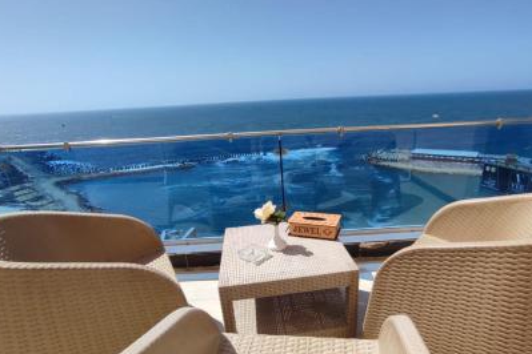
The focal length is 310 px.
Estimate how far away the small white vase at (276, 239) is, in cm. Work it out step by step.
Endpoints: (279, 223), (275, 251)
True size ≈ 15.4 cm
Apparent size = √((279 - 275)² + (251 - 223)²) = 28 px
Distance from the camera = focal length · true size / apparent size = 310 · 15.4 / 28 = 170.5 cm
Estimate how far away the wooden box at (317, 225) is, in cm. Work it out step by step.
Endpoints: (287, 223), (340, 227)
True size ≈ 31.9 cm
Apparent size = √((340 - 287)² + (227 - 223)²) = 53 px
Distance from the camera = focal length · true size / apparent size = 310 · 31.9 / 53 = 186.6 cm
